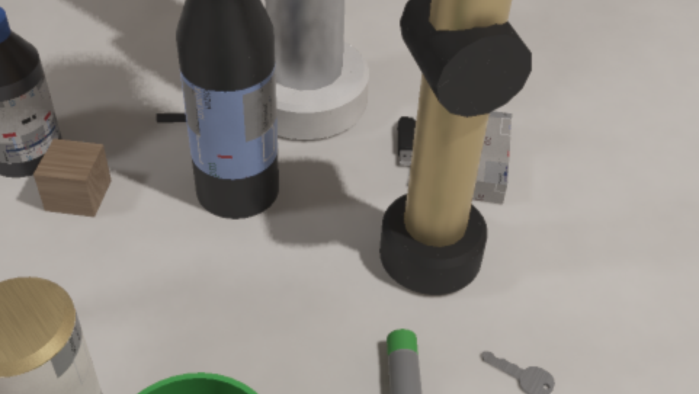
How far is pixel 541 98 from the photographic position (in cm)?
70.1

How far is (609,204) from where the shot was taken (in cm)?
62.1

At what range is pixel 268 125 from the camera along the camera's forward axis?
0.55 metres

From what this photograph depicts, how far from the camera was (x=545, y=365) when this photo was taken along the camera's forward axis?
526 mm

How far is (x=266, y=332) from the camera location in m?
0.54

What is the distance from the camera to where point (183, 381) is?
0.40 metres

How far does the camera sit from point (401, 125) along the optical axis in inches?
25.87

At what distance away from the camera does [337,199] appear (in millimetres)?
615

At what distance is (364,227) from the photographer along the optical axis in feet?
1.96

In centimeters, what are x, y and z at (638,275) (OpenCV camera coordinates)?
(19.3, 5.2, 57.7)
